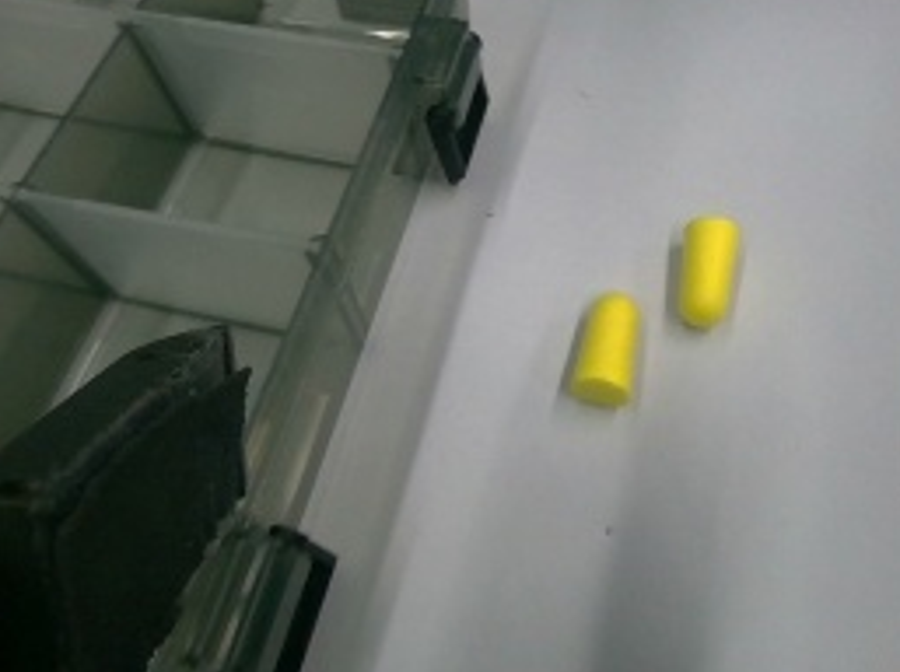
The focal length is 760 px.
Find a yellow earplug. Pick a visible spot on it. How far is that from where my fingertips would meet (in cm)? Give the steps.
Where the fingertips would meet: pixel (579, 362), depth ≈ 11.4 cm
Yellow earplug: pixel (604, 369), depth ≈ 15.6 cm
Forward = object depth - fingertip depth = 15.6 - 11.4 = 4.2 cm
Right of the fingertips ≈ 0.9 cm
Down from the fingertips ≈ 0.4 cm
Total distance = √(forward² + right² + down²) = √(4.2² + 0.9² + 0.4²) = 4.3 cm
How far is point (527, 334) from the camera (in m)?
0.174
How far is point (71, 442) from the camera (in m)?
0.060
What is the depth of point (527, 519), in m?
0.155
